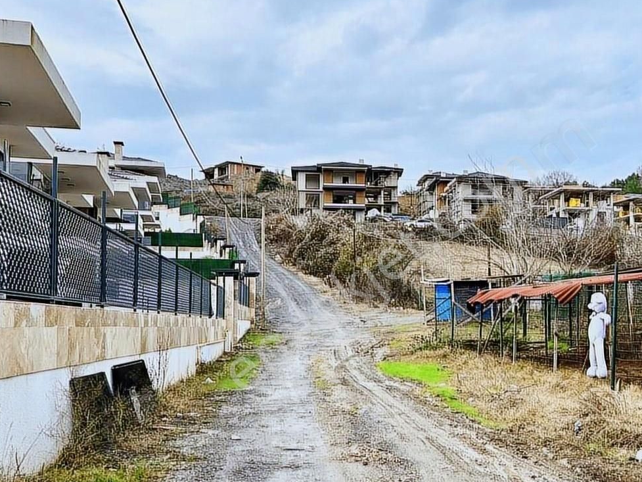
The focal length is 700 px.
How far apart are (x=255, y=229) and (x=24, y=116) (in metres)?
51.6

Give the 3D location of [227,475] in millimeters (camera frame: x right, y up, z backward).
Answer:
(-906, -2280, -6789)

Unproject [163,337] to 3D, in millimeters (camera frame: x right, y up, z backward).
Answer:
(-2713, -1692, -12402)

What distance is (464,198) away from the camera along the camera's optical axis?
44.8 meters

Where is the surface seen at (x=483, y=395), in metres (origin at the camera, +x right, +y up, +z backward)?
(2.95, -2.81, -12.36)

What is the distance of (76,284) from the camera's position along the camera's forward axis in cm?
804

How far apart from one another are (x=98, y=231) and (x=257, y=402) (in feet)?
15.4

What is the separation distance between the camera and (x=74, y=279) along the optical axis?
7986 mm

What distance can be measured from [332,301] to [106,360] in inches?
1389

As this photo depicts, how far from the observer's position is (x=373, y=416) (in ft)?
34.7

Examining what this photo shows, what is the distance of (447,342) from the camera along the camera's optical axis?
22.7 metres

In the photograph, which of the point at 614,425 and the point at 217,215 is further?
the point at 217,215

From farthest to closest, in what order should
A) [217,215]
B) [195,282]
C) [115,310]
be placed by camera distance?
[217,215], [195,282], [115,310]

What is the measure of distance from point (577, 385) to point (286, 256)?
157ft

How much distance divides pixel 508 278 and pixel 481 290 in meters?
1.30

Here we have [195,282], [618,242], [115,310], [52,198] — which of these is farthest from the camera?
[618,242]

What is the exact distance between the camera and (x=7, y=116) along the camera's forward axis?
1428cm

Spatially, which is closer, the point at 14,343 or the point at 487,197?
the point at 14,343

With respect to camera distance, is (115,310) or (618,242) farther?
(618,242)

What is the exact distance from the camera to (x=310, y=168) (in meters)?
74.7

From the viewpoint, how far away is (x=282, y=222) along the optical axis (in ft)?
209

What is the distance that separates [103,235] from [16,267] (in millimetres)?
3014

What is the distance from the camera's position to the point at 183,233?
31.9 metres
